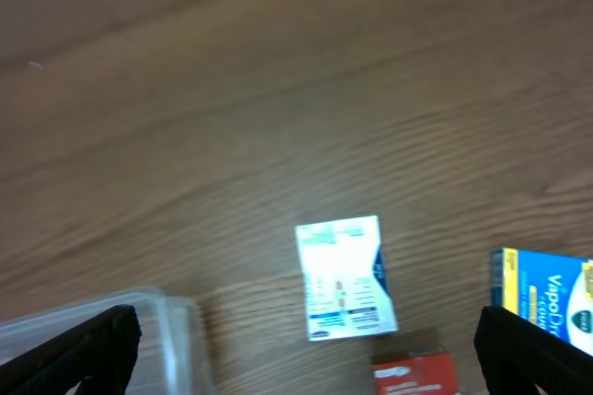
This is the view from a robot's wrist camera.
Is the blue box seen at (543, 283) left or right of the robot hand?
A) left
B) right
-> B)
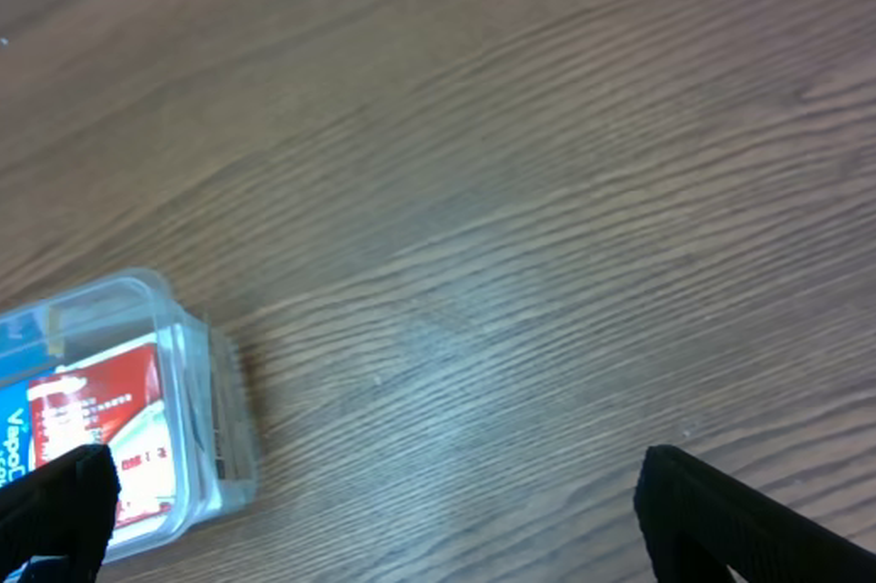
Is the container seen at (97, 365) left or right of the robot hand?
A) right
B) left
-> B)
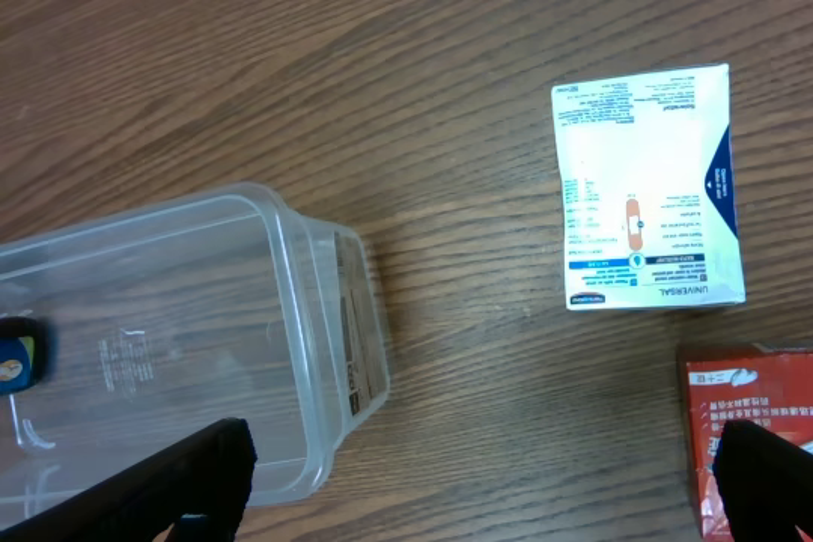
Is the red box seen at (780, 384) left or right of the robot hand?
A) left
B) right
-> B)
